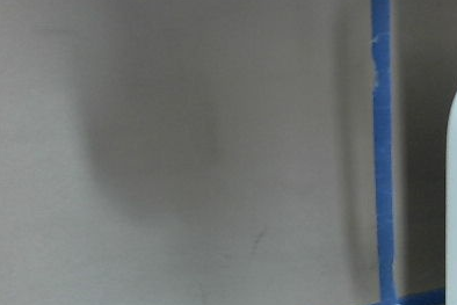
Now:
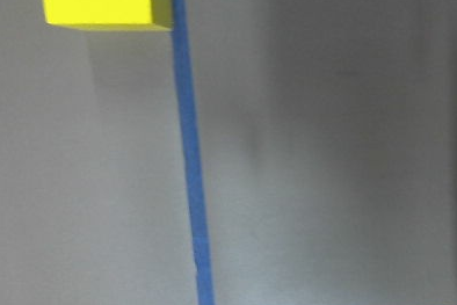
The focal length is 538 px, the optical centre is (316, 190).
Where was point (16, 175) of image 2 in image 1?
out of view
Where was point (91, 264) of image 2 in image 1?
out of view
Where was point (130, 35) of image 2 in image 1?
out of view
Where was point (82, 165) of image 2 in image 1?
out of view
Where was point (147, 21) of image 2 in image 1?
out of view
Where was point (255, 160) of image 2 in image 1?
out of view
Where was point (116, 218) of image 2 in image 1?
out of view
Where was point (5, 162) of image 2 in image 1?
out of view
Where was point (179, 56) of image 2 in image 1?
out of view
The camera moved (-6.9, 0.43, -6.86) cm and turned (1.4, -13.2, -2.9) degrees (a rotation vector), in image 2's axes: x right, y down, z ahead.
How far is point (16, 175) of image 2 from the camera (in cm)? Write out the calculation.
Match in image 1: out of view, so can't triangulate
Depth ≈ 31.5 cm
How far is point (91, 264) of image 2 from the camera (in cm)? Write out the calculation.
Match in image 1: out of view, so can't triangulate
Depth ≈ 32.9 cm
